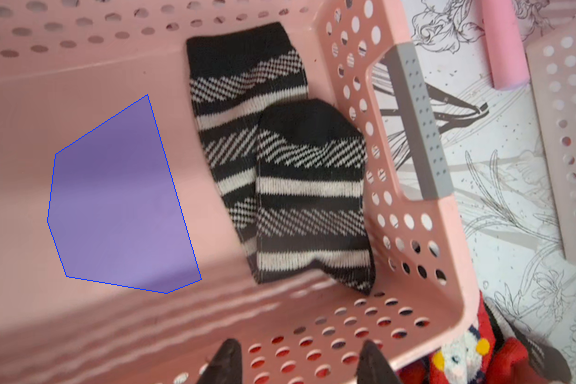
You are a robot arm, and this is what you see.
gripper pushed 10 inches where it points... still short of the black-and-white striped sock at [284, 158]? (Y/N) N
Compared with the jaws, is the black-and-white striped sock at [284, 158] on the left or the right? left
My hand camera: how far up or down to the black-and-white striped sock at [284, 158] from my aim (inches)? up by 0.1 inches
